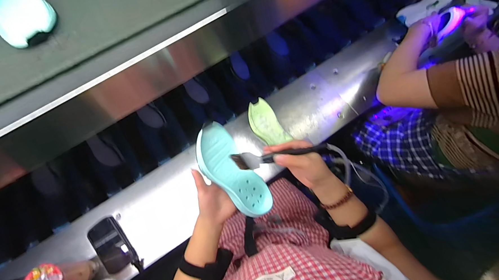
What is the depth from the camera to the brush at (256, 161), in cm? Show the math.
Edge pixels: (232, 159), (327, 149)
Real size across the view ~ 16.8 cm
Size in the image = sqrt((327 - 232)**2 + (159 - 149)**2) = 96 px
Focal length ~ 210 px
Distance from the camera = focal length * real size / size in the image = 210 * 16.8 / 96 = 36.8 cm
